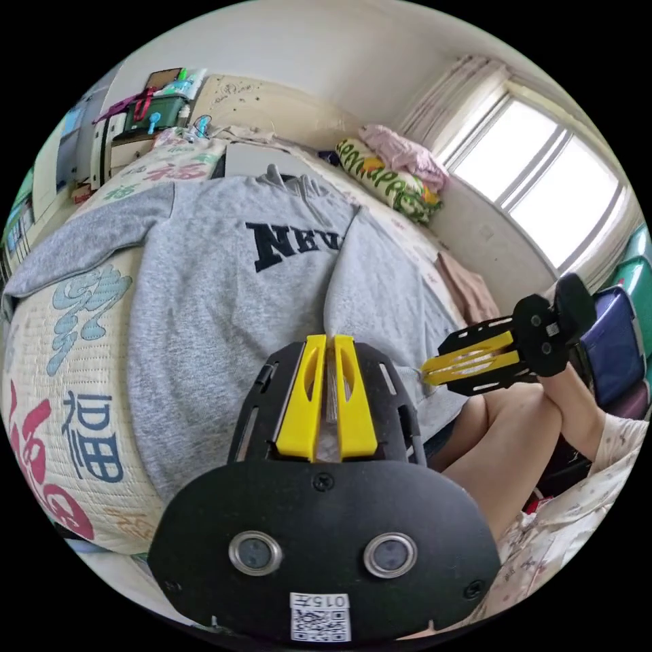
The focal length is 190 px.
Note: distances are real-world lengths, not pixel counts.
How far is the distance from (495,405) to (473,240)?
176.8 centimetres

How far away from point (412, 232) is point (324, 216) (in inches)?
39.30

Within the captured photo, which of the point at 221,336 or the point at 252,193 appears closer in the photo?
the point at 221,336

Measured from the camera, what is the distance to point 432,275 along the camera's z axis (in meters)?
0.795

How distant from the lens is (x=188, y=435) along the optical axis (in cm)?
14.6

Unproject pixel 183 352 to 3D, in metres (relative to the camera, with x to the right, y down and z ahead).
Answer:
(-0.171, 0.021, 0.184)

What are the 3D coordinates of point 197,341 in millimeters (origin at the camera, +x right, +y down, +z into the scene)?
(-160, 9, 199)

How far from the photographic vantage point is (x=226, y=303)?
9.43 inches

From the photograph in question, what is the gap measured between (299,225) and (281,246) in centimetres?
11.3

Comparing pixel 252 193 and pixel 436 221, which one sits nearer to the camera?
pixel 252 193

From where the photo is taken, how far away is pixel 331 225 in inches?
19.51

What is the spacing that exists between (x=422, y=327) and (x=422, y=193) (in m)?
1.722

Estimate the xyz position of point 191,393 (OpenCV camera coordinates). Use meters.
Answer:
(-0.150, 0.064, 0.168)

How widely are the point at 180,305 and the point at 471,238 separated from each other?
2155mm

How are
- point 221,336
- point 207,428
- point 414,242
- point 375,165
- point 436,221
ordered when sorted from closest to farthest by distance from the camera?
point 207,428
point 221,336
point 414,242
point 375,165
point 436,221

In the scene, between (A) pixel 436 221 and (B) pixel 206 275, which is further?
(A) pixel 436 221

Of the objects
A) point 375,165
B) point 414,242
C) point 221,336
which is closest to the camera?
point 221,336

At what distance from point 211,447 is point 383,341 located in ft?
0.960

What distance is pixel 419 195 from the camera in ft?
4.471

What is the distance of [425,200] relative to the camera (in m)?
1.433

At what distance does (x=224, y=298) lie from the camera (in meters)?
0.242

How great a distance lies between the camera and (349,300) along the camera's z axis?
33.3 centimetres

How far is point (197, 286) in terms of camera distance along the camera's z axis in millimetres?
231
